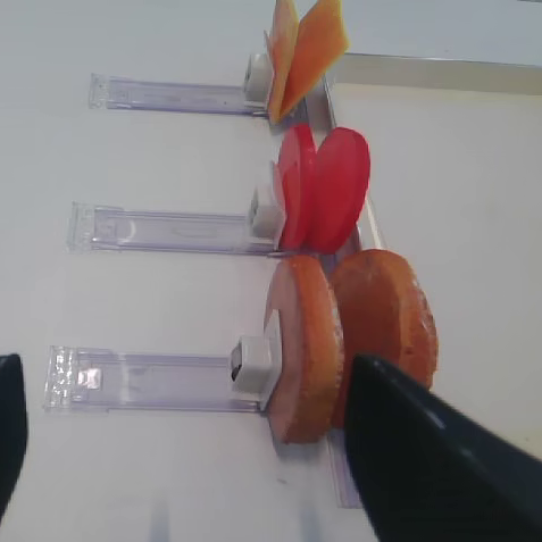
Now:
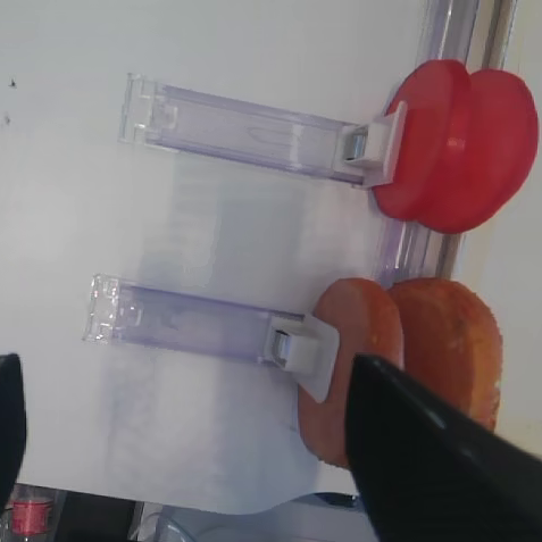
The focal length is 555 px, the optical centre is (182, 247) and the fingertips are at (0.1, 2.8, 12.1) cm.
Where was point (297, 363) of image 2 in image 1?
[252, 361]
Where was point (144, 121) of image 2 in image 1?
[89, 233]
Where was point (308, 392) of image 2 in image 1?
[273, 393]
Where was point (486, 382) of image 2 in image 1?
[406, 284]
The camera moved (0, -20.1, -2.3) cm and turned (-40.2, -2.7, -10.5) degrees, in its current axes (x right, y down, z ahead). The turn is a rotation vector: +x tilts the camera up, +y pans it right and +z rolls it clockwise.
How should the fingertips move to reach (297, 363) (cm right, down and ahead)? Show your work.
In image 1: (252, 361)
Lens distortion: small
With the camera's turn undone = (252, 361) rotated by (40.2, 2.7, 10.5) degrees = (304, -37)
Disparity in y = -37 − 363 = -400 px
Pixels from centre = -37 − 247 = -284 px
Depth = (focal length × move down − pixels from centre × move ahead) ÷ disparity = (555 × (-20.1) − (-284) × (-2.3)) ÷ (-400) = (-11155.5 − 653.2) ÷ (-400) = -11808.7 ÷ (-400) = 29.5 cm
Right of the camera = (x − centre x) × depth ÷ focal length = (297 − 182) × 29.5 ÷ 555 = 6.1 cm
Down from the camera = (y − centre y) × depth ÷ focal length = (363 − 247) × 29.5 ÷ 555 = 6.2 cm
From the fingertips = (right, down, depth) − fingertips = (6.1, 6.2, 29.5) − (0.1, 2.8, 12.1) = (6.0, 3.4, 17.4) cm
Is that point where the fingertips would close? no
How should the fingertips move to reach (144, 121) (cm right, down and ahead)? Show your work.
In image 1: (89, 233)
Lens distortion: small
With the camera's turn undone = (89, 233) rotated by (40.2, 2.7, 10.5) degrees = (140, -265)
Disparity in y = -265 − 121 = -386 px
Pixels from centre = -265 − 247 = -512 px
Depth = (focal length × move down − pixels from centre × move ahead) ÷ disparity = (555 × (-20.1) − (-512) × (-2.3)) ÷ (-386) = (-11155.5 − 1177.6) ÷ (-386) = -12333.1 ÷ (-386) = 32.0 cm
Right of the camera = (x − centre x) × depth ÷ focal length = (144 − 182) × 32.0 ÷ 555 = -2.2 cm
Down from the camera = (y − centre y) × depth ÷ focal length = (121 − 247) × 32.0 ÷ 555 = -7.3 cm
From the fingertips = (right, down, depth) − fingertips = (-2.2, -7.3, 32.0) − (0.1, 2.8, 12.1) = (-2.3, -10.1, 19.9) cm
Is that point where the fingertips would close? no
